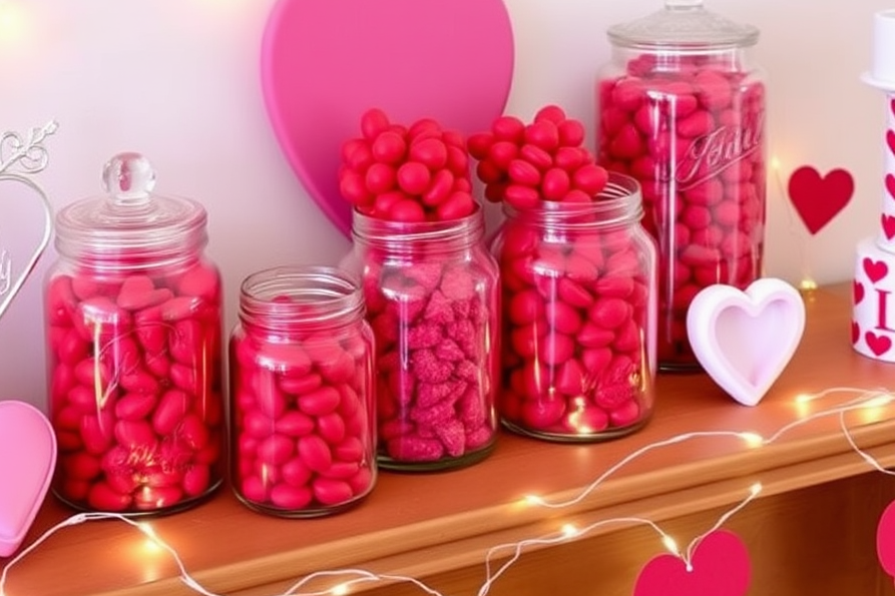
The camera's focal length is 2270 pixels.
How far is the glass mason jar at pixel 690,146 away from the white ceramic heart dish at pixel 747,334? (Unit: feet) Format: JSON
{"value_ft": 0.4}
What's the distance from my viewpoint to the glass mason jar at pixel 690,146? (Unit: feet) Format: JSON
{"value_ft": 4.6}
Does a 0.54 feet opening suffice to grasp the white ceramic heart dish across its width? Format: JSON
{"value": true}
